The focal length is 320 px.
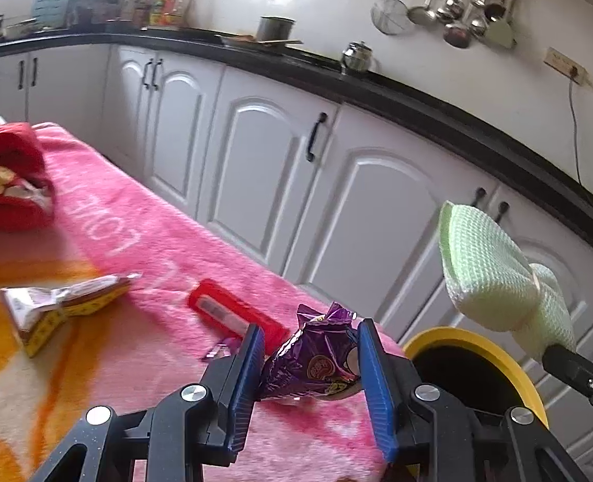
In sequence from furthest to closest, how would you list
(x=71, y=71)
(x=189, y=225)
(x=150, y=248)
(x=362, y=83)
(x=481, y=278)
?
(x=71, y=71) → (x=362, y=83) → (x=189, y=225) → (x=150, y=248) → (x=481, y=278)

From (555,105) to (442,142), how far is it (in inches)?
27.69

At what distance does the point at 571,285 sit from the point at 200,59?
1201 millimetres

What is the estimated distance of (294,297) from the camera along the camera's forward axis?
33.2cm

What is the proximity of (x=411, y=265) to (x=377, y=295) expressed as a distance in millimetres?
135

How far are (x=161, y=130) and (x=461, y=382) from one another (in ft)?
4.02

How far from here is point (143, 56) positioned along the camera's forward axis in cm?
103.9

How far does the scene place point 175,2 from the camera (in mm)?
1355

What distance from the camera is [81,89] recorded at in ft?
3.77

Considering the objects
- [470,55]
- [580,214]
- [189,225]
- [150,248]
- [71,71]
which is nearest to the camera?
[150,248]

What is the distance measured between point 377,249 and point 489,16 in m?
0.93

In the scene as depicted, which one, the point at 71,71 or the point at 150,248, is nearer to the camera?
the point at 150,248

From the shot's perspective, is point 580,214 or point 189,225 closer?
point 189,225

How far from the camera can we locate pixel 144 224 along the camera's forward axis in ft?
1.17

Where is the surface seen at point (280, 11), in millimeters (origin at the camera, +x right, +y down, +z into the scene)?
(-85, -1095, 1252)

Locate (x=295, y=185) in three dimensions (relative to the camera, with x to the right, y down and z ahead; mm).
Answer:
(-2, -148, 855)

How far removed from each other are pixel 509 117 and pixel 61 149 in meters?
1.30

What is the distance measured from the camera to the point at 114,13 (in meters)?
1.32

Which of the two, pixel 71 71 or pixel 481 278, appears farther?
pixel 71 71

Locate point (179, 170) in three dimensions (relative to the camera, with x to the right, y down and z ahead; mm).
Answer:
(-434, -265, 1120)

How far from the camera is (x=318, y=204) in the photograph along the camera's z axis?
2.733 ft

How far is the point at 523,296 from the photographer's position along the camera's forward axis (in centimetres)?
14.5

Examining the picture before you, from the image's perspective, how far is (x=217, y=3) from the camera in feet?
4.64
